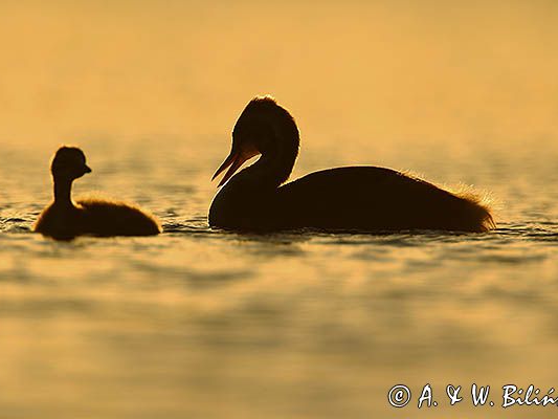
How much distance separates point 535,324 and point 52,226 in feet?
15.8

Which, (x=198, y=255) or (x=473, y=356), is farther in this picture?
(x=198, y=255)

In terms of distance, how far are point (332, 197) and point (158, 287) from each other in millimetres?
3055

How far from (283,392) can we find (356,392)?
1.08ft

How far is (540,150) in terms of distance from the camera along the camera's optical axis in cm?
2866

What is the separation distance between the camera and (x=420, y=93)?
46.0 m

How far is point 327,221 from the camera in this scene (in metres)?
13.2

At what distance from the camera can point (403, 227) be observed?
13.1m

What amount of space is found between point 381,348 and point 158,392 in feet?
4.55

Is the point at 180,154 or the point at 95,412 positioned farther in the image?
the point at 180,154

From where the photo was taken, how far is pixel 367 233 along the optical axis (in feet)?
43.2

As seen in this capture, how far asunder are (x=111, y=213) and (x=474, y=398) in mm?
5818

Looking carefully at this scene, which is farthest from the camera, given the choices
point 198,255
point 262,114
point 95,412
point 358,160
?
point 358,160

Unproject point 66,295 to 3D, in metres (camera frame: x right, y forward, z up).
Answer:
(-1.25, 10.01, -0.51)

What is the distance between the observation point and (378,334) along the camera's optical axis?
8857 millimetres

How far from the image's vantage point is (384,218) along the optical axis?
1311cm

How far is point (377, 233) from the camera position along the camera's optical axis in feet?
43.2

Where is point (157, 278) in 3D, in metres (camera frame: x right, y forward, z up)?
(-0.77, 10.76, -0.43)

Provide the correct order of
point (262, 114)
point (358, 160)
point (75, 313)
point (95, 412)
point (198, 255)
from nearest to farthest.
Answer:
point (95, 412), point (75, 313), point (198, 255), point (262, 114), point (358, 160)

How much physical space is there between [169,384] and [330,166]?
58.2ft

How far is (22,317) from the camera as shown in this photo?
9257 mm

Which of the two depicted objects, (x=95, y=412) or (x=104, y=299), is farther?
(x=104, y=299)

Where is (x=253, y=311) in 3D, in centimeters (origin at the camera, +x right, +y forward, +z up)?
(-14, 949, -57)
